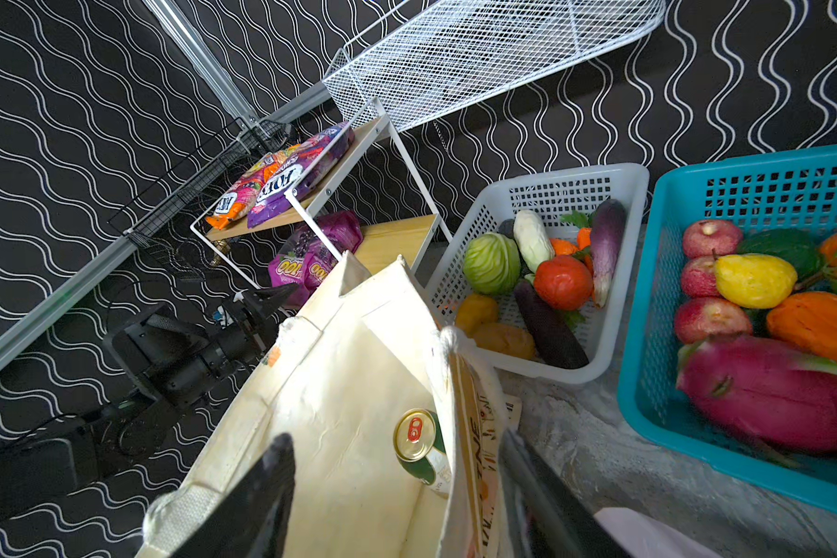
Input: Seen from the wrist camera, if a straight sideways move brings the gripper against the dragon fruit near column 759, row 388, which side of the dragon fruit near column 759, row 388, left or right, stays untouched?
Output: Right
Input: Would lifting the yellow fruit near column 756, row 280 straight up in the picture leave it on the left side of the image?
Output: No
Input: Suppose a sheet of paper hides the photo's left half. Would most of the yellow fruit near column 756, row 280 be hidden?
Output: No
